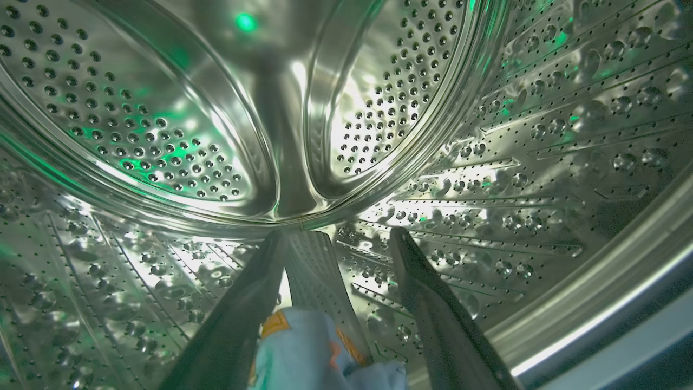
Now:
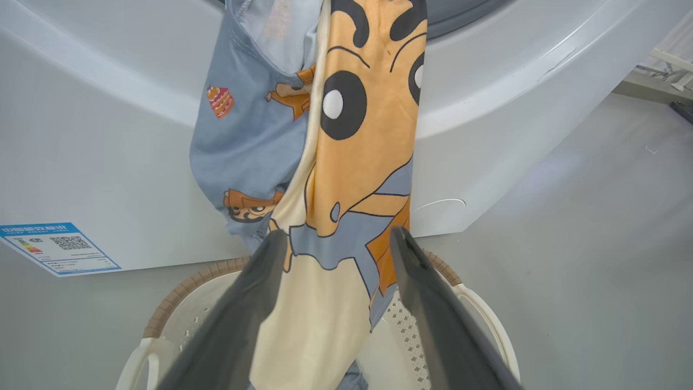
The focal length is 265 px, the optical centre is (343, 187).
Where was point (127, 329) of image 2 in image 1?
out of view
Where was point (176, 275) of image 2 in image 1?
out of view
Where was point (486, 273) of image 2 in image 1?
out of view
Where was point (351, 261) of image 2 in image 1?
out of view
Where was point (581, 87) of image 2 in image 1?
out of view
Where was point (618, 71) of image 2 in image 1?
out of view
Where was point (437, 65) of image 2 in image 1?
out of view
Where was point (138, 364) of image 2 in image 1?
out of view
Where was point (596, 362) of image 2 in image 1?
out of view
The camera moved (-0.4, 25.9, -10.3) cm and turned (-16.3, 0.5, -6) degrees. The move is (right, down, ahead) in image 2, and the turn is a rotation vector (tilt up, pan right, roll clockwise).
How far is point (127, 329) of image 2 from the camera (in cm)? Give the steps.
In image 1: out of view, so can't triangulate
Estimated depth ≈ 28.4 cm
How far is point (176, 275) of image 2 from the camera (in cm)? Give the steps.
In image 1: out of view, so can't triangulate
Estimated depth ≈ 32.8 cm
